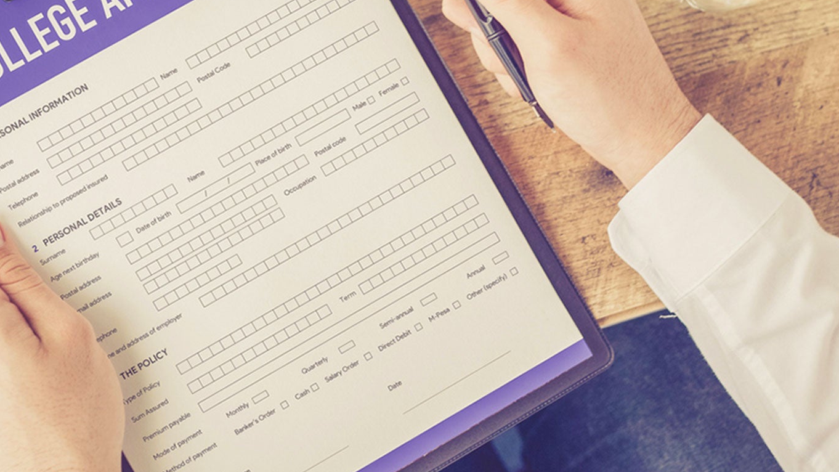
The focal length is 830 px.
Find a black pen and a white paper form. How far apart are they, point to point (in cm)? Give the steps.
Black pen: pixel (478, 12), depth ≈ 39.3 cm
White paper form: pixel (273, 233), depth ≈ 39.2 cm
Difference across the image ≈ 14.4 cm
Depth difference = 39.3 - 39.2 = 0.1 cm
Distance = sqrt(difference across the image^2 + depth difference^2) = sqrt(14.4^2 + 0.1^2) = 14.4 cm
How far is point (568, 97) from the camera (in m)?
0.396
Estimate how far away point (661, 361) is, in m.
0.521
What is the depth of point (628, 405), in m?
0.512
